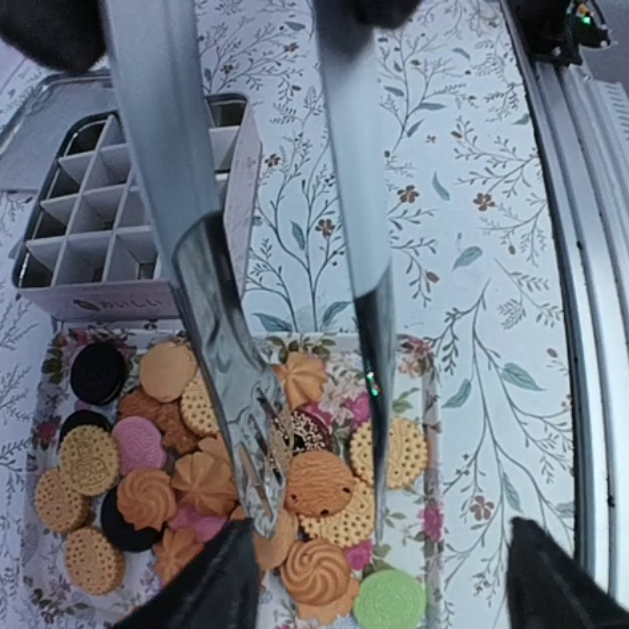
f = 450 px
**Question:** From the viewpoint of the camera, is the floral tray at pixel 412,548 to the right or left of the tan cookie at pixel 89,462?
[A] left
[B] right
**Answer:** [B]

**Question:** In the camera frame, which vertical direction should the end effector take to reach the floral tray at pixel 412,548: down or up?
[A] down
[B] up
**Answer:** [A]

